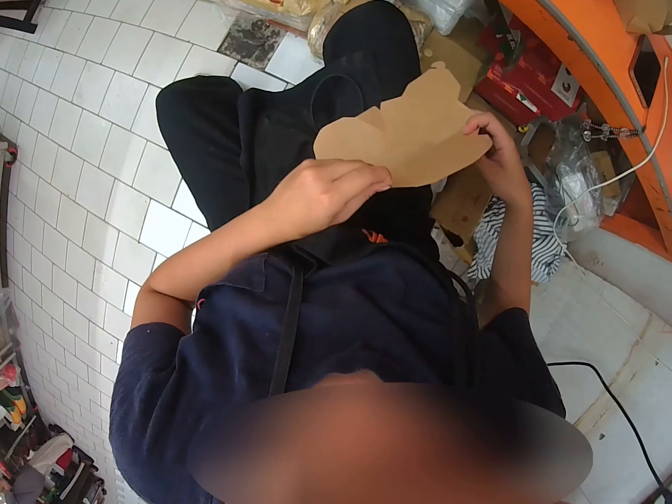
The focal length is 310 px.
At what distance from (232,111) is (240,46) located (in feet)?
1.96

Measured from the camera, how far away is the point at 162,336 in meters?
0.24

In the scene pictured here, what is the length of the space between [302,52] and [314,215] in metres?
0.91

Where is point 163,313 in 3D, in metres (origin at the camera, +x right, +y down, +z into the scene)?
(-0.193, 0.072, 0.299)

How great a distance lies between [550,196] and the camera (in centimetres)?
70.5

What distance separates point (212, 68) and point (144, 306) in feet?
3.06

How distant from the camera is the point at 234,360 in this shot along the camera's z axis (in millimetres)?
215

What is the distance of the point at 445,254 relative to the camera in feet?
3.90

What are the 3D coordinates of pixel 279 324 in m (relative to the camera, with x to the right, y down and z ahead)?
(-0.044, 0.057, 0.234)

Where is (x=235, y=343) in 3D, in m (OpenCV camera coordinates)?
(-0.079, 0.074, 0.226)

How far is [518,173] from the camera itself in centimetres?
30.4

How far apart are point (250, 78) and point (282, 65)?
0.398 feet

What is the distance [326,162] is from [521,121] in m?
0.75

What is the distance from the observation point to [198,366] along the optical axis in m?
0.21

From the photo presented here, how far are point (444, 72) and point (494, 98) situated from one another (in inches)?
19.07

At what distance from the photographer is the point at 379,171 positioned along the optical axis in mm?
260

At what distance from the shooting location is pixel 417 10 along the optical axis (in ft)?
1.91

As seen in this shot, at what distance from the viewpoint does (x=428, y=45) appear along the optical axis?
654 millimetres
